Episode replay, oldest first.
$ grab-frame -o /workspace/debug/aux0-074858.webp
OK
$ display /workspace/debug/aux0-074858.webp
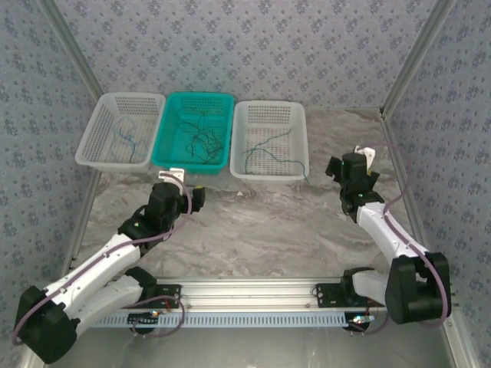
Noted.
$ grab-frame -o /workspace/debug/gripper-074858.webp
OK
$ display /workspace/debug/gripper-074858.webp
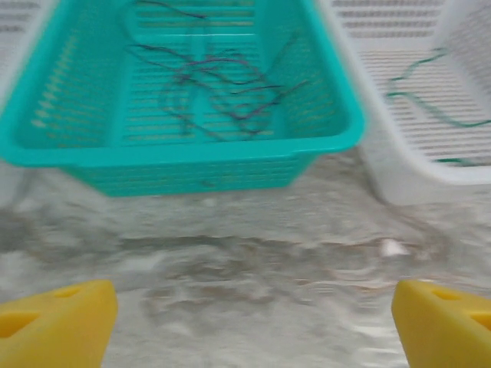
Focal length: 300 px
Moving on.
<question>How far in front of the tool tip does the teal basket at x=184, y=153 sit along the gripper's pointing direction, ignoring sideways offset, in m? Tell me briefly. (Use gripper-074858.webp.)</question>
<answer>Estimated 0.116 m.</answer>
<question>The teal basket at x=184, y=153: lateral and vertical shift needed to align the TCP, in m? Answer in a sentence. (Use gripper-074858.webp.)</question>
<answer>Shift it 0.045 m left and 0.005 m up.</answer>
